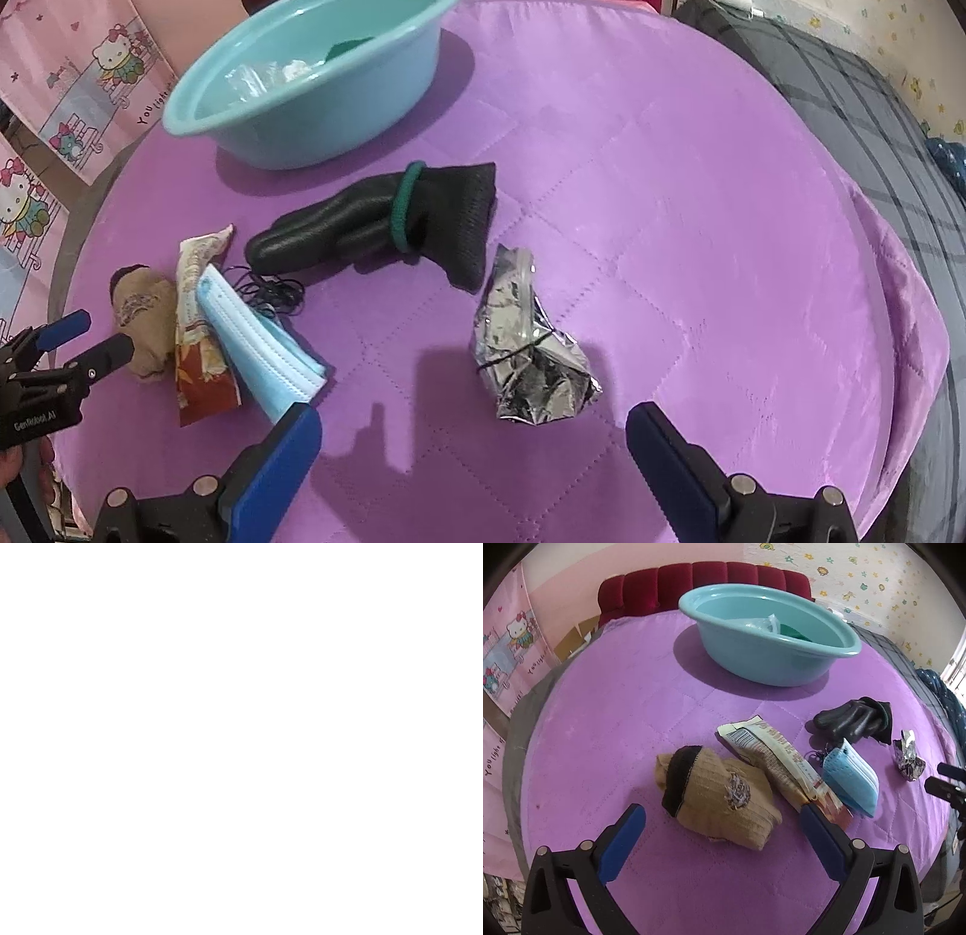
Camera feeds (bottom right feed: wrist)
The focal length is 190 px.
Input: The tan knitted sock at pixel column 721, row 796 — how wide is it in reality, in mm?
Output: 68
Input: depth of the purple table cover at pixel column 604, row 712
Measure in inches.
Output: 7.9
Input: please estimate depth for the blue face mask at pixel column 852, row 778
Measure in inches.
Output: 5.5
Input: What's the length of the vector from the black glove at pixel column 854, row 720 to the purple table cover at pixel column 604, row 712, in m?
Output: 0.305
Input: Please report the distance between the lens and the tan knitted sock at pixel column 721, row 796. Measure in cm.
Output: 12.1
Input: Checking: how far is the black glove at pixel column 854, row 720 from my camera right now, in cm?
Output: 17.1
